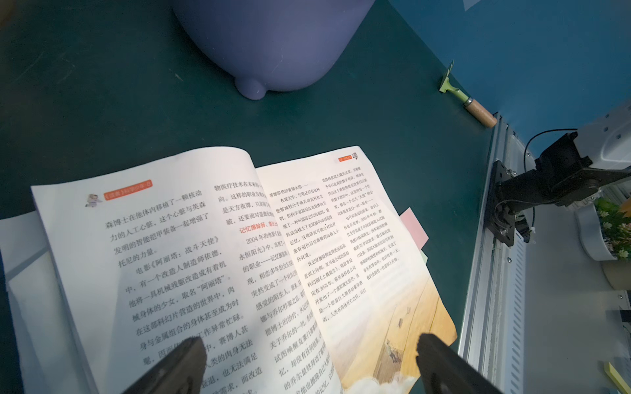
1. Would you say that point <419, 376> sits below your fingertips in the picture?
yes
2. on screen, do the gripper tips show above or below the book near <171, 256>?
below
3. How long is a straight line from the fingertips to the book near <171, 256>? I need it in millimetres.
115 mm
